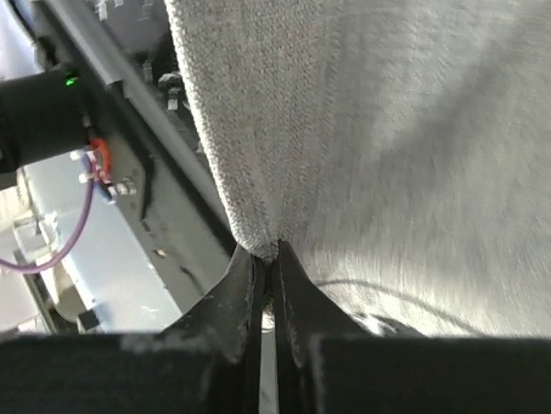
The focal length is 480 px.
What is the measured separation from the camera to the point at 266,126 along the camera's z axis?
0.461ft

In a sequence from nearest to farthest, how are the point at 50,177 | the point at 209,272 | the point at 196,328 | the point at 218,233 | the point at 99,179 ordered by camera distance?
the point at 196,328 → the point at 218,233 → the point at 209,272 → the point at 99,179 → the point at 50,177

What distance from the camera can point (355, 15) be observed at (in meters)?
0.151

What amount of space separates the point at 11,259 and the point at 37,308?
1279 millimetres

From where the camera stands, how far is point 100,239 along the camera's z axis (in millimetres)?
529

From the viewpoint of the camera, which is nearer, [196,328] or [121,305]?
[196,328]

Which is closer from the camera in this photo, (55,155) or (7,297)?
(55,155)

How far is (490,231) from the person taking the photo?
0.160m

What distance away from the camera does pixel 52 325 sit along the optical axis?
6.548 ft

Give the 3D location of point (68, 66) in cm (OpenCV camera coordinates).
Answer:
(-15.7, -10.7, 35.5)

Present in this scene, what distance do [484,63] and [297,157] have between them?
0.063 m

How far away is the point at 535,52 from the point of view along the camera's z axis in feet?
0.419

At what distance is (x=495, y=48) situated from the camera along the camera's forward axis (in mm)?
136

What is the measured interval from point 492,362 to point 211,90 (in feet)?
0.354

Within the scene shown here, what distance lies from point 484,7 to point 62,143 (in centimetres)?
31.2

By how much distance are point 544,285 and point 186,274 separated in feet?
0.785

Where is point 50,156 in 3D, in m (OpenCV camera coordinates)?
(-0.171, -0.038, 0.359)

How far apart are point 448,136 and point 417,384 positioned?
0.459 feet

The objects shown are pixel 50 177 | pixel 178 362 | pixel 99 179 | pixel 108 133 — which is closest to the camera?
pixel 178 362

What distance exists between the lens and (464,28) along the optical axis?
0.140 metres

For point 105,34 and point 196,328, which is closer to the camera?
point 196,328

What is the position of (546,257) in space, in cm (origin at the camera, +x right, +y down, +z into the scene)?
(8.4, 1.6, 14.7)

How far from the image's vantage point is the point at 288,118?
14.6 cm
